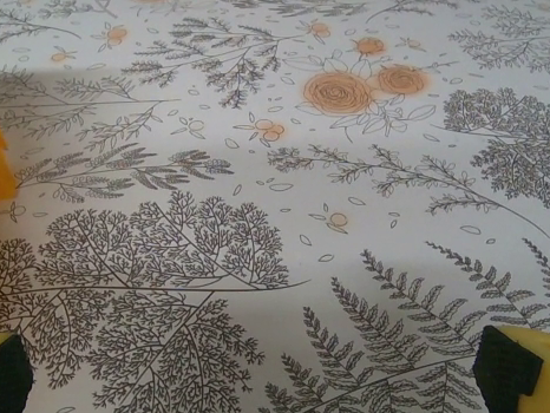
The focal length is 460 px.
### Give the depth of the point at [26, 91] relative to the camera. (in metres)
0.263 metres.

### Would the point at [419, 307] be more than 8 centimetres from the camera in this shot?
Yes.

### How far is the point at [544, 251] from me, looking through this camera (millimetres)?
207 millimetres.

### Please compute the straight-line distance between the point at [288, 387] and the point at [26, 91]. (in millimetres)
224 millimetres.

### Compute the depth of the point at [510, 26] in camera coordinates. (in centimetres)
32.3 centimetres.

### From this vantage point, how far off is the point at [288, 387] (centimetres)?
16.7 centimetres.

